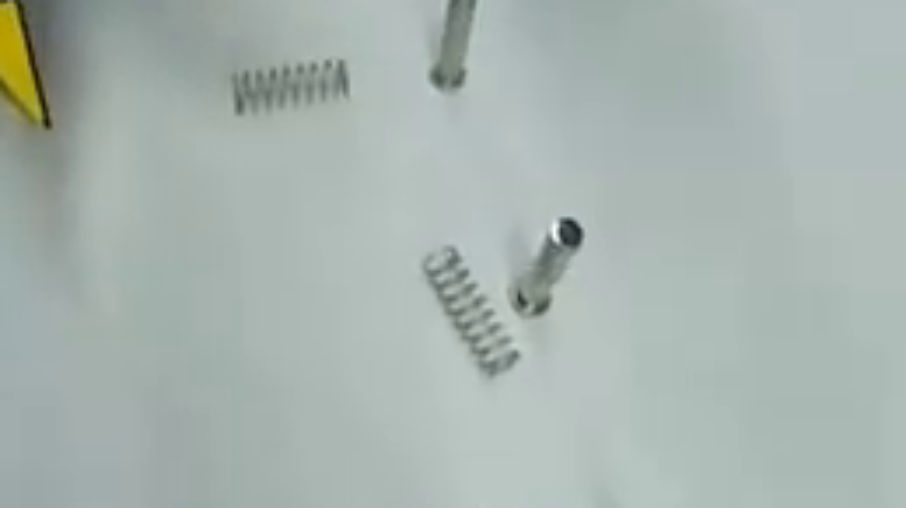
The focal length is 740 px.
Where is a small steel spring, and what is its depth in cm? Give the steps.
Position in the image: (470, 313)
Opposite edges: (436, 255), (507, 368)
Size in pixels = √((507 − 436)² + (368 − 255)²) = 133 px
True size ≈ 5.4 cm
Distance = focal length × true size / size in pixels = 740 × 5.4 / 133 = 30.0 cm
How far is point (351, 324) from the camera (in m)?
0.285
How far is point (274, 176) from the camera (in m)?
0.310
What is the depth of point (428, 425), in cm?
27.0
